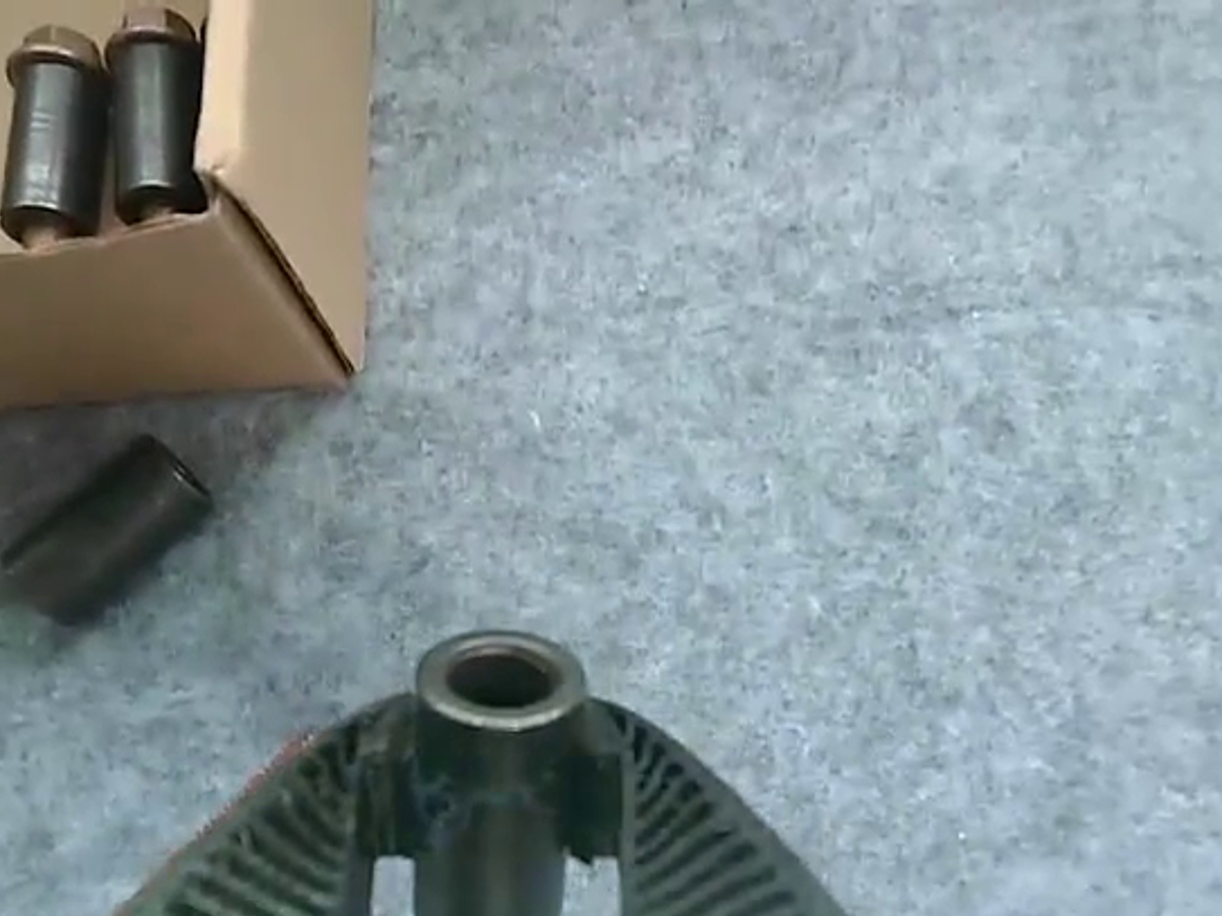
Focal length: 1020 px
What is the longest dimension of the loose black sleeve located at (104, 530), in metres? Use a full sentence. Lengthwise, the loose black sleeve located at (104, 530) comes in at around 0.036 metres.
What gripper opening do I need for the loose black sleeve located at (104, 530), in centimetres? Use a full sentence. The loose black sleeve located at (104, 530) has a width of 1.9 centimetres.
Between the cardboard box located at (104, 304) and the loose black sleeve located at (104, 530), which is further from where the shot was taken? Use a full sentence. Measured from the camera, the farther of the loose black sleeve located at (104, 530) and the cardboard box located at (104, 304) is the loose black sleeve.
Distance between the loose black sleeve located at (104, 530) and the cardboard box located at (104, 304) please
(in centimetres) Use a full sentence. Between the loose black sleeve located at (104, 530) and the cardboard box located at (104, 304), the distance is 4.3 centimetres.
